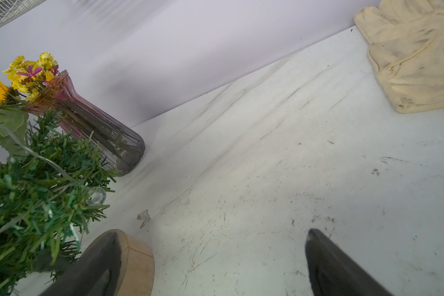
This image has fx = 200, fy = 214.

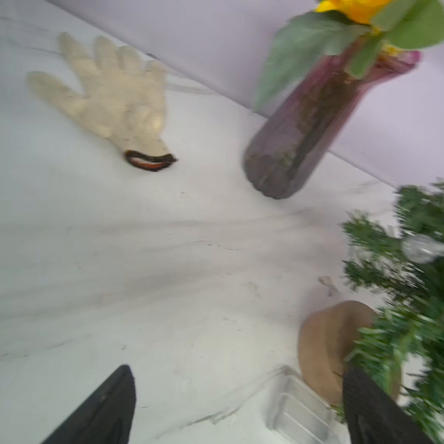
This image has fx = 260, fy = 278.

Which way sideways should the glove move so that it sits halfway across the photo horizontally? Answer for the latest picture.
right

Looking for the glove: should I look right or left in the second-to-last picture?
right

